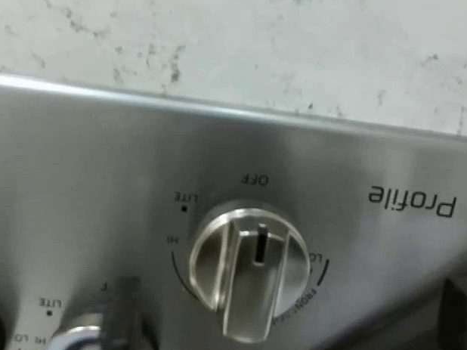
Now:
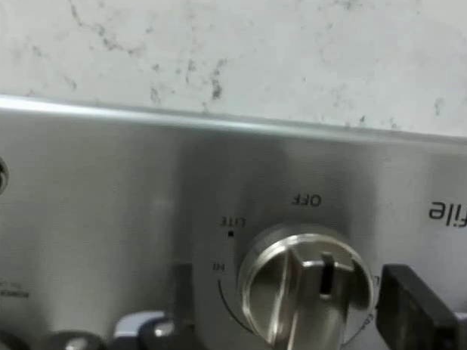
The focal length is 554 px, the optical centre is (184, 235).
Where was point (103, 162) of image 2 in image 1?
[67, 136]
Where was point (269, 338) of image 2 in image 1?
[212, 304]
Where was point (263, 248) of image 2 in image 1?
[210, 221]
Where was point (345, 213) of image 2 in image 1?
[292, 194]
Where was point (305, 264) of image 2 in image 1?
[242, 234]
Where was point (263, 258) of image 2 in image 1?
[208, 229]
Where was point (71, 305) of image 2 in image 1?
[34, 270]
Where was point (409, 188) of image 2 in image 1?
[351, 172]
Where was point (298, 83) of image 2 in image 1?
[252, 70]
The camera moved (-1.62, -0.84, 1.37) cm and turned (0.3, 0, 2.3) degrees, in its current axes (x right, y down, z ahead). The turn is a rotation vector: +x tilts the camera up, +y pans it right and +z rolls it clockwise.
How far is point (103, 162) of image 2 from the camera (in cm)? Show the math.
Match in image 1: (67, 136)
Lens distortion: small
Without the rotation = (67, 136) rotated by (-0.3, 0, -2.3) degrees = (63, 144)
Parallax in x = 63 - 103 = -40 px
Pixels from centre = 63 - 184 = -121 px
Depth = (focal length * move right - pixels from centre * move ahead) / parallax = (554 * (-1.62) - (-121) * 1.37) / (-40) = (-897.48 - (-165.77)) / (-40) = -731.71 / (-40) = 18.3 cm
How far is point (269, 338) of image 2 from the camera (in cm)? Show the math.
Match in image 1: (212, 304)
Lens distortion: small
Without the rotation = (212, 304) rotated by (-0.3, 0, -2.3) degrees = (215, 306)
Parallax in x = 215 - 269 = -54 px
Pixels from centre = 215 - 184 = 31 px
Depth = (focal length * move right - pixels from centre * move ahead) / parallax = (554 * (-1.62) - 31 * 1.37) / (-54) = (-897.48 - 42.47) / (-54) = -939.95 / (-54) = 17.4 cm
